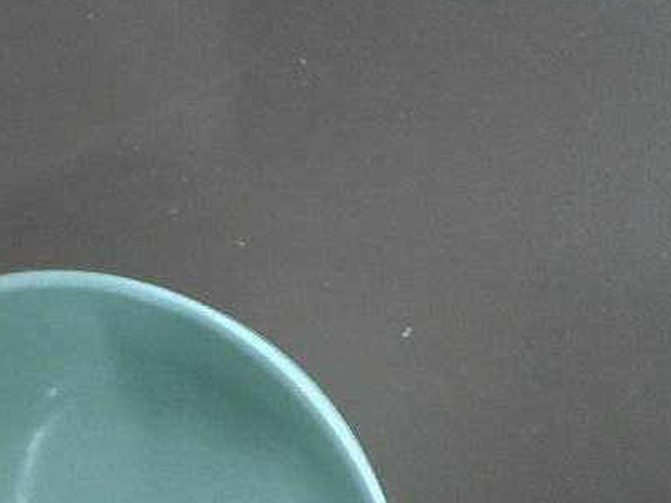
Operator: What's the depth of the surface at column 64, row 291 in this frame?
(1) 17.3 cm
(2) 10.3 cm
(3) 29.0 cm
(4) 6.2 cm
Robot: 1
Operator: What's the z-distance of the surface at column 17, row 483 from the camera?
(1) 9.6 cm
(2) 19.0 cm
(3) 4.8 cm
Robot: 2
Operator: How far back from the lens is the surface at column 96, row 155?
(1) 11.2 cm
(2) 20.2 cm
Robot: 2
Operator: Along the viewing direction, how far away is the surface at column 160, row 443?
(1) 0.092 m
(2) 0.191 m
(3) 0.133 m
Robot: 2
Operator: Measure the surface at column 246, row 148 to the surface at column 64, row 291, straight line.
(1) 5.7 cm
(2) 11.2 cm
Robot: 1
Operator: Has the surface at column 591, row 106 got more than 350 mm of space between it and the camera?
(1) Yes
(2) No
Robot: 2
